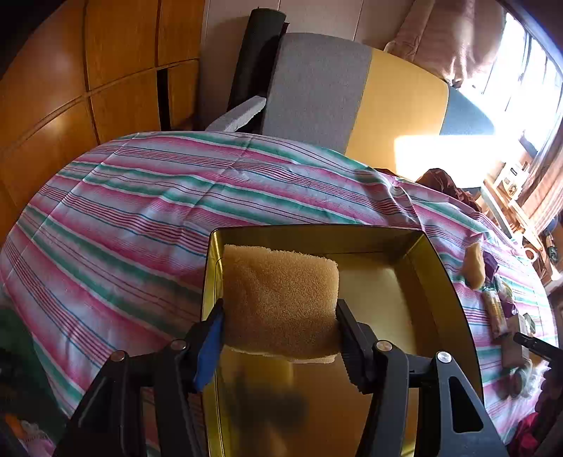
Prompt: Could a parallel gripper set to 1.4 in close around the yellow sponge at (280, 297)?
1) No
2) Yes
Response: 1

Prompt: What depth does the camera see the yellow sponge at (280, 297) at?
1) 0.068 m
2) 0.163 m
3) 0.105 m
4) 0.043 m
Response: 3

